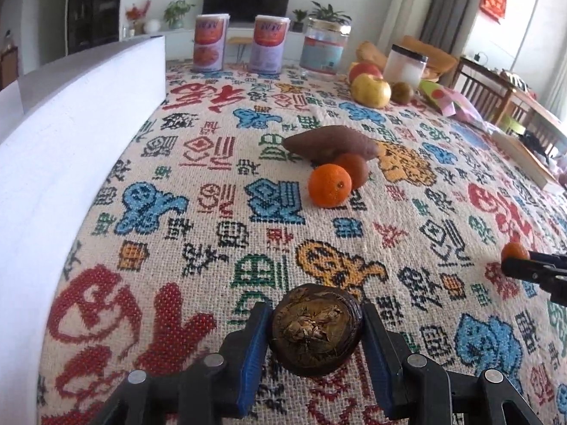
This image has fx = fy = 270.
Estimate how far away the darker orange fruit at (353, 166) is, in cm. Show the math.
Real span ≈ 3.0 cm
Edges: (344, 153), (365, 183)
Span in the image = √((365 - 344)² + (183 - 153)²) = 37 px
Depth = focal length × real span / span in the image = 270 × 3.0 / 37 = 21.9 cm
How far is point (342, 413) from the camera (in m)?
0.113
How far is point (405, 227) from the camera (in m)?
0.211
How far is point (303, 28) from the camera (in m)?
2.086
